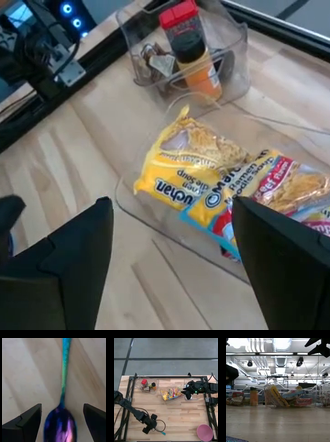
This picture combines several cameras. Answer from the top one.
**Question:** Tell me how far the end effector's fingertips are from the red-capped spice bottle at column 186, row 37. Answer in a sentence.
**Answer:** Measured at the fingertips, my distance to the red-capped spice bottle at column 186, row 37 is 36.7 cm.

